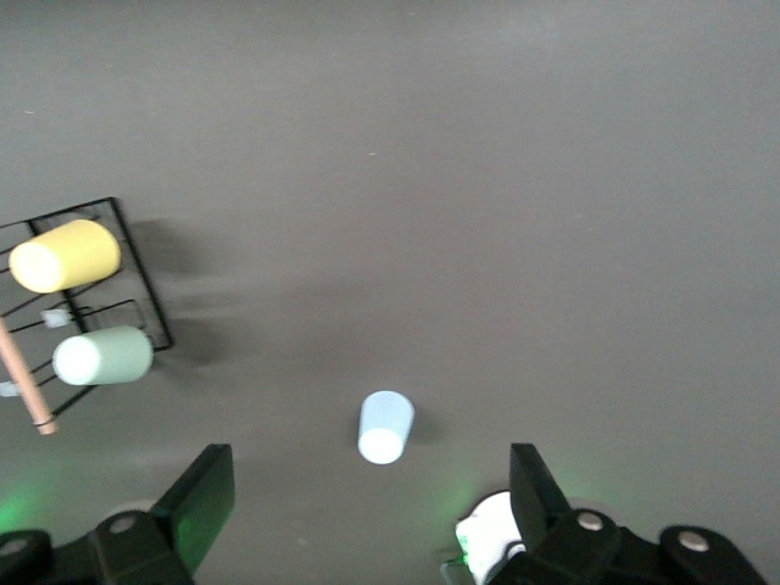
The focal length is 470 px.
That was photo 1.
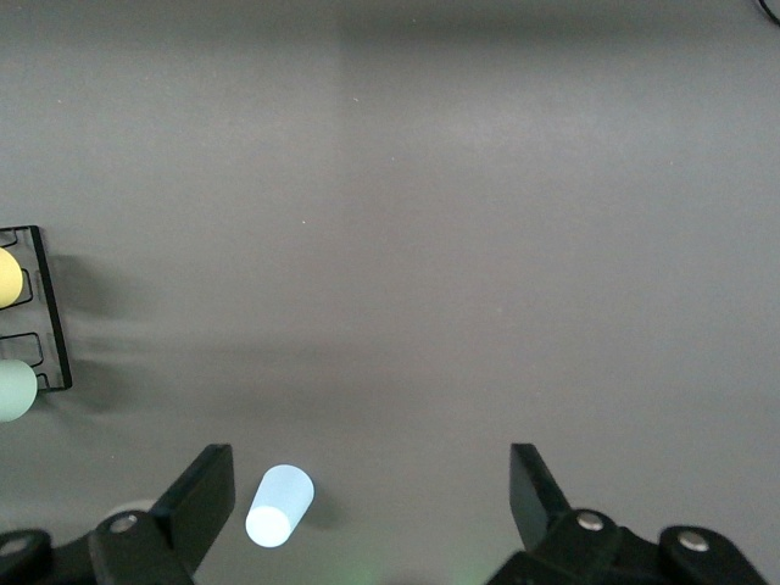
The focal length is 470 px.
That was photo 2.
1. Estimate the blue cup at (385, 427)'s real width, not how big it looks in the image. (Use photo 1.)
2.8 inches wide.
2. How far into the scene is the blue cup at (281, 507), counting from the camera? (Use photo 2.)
The depth is 22.7 inches.
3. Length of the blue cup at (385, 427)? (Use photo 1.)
It's about 4.2 inches long.
